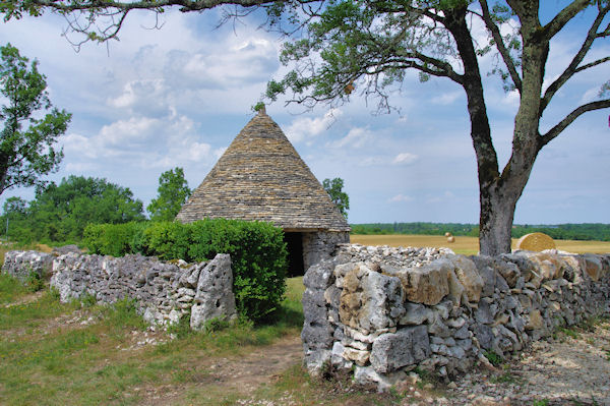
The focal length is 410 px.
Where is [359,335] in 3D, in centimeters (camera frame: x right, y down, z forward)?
(60, 145, 447)

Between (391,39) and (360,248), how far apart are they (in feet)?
27.4

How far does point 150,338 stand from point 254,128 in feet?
38.3

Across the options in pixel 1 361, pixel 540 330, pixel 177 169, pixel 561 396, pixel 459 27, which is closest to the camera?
pixel 561 396

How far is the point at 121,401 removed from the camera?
5109 millimetres

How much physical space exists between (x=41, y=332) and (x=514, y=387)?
9291 mm

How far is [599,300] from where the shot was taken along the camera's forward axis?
25.5 ft

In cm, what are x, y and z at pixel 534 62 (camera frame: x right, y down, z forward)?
(466, -285, 826)

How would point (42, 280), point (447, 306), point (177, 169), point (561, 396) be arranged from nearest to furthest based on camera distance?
point (561, 396) < point (447, 306) < point (42, 280) < point (177, 169)

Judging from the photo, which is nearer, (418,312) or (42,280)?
(418,312)

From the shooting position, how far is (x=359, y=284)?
15.1ft

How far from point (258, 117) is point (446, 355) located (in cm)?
1526

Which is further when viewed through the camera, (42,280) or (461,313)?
(42,280)

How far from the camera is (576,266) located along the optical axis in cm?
733

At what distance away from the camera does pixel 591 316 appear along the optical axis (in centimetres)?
718

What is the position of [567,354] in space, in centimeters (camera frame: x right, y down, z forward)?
(351, 202, 543)

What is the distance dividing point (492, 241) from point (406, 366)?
18.0 feet

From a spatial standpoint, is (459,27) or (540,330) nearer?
(540,330)

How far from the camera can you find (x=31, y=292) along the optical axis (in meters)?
13.6

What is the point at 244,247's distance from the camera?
26.3 ft

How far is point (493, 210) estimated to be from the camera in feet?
29.1

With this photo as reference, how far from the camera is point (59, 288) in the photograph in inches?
492

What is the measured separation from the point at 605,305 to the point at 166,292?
28.1 ft
